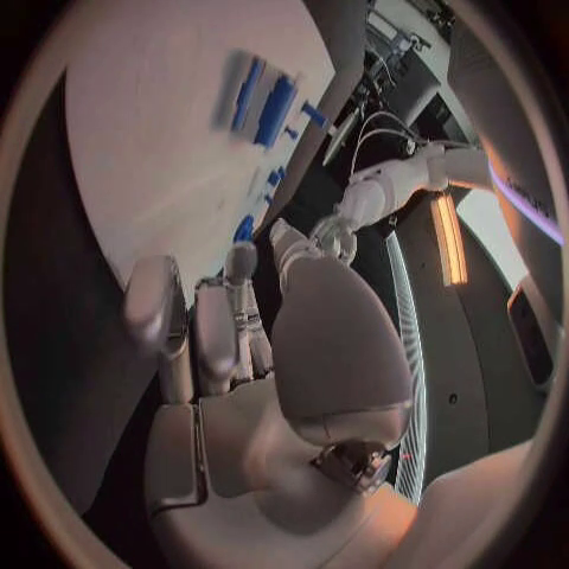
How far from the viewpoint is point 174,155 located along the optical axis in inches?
3.35

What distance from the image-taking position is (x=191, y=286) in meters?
0.248

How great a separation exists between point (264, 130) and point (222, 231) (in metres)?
0.151

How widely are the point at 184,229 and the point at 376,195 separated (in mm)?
368

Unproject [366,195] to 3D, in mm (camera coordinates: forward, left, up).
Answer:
(302, -192, 158)

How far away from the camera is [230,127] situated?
11.5 centimetres

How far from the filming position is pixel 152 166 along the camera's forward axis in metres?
0.073

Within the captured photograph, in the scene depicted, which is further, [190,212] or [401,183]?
[401,183]

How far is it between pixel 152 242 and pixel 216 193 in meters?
0.086

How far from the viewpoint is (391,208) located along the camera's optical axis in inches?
12.58

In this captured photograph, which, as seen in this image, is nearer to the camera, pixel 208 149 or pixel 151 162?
pixel 151 162

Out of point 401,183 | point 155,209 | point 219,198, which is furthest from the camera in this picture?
point 401,183

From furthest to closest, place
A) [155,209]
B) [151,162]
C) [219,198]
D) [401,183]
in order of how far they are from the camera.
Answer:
[401,183] > [219,198] > [155,209] > [151,162]

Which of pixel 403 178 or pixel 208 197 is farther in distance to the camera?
pixel 403 178

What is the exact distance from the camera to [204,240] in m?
0.203

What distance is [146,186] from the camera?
0.253ft

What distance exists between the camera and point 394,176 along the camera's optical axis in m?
0.301

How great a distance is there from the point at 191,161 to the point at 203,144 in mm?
15

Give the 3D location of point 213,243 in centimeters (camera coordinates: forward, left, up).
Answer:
(24.3, 10.7, 5.3)

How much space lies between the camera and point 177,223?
0.427 feet

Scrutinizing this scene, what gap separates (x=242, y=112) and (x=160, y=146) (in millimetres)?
66

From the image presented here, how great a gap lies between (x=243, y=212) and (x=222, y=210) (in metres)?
0.091

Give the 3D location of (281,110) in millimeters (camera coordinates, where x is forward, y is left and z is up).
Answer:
(115, -1, 128)
